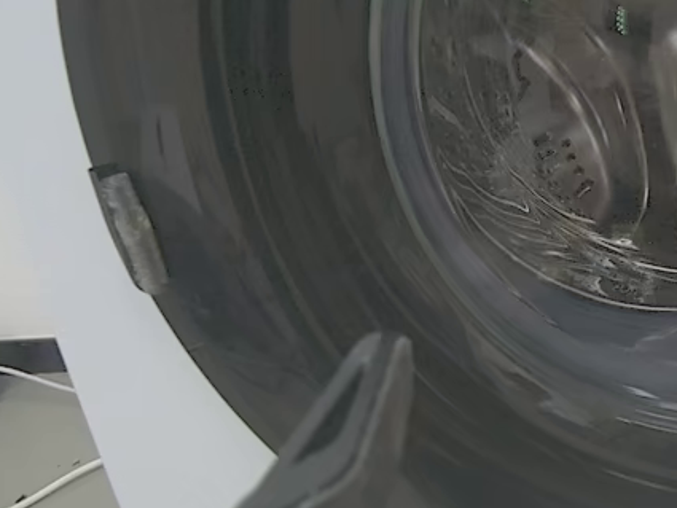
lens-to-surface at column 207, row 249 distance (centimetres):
31.6
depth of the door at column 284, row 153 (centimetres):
31.0
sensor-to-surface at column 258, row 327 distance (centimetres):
32.7
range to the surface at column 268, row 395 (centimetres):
33.8
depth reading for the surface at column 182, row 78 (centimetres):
29.3
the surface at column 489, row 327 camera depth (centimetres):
35.1
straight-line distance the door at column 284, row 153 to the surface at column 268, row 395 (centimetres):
9.9
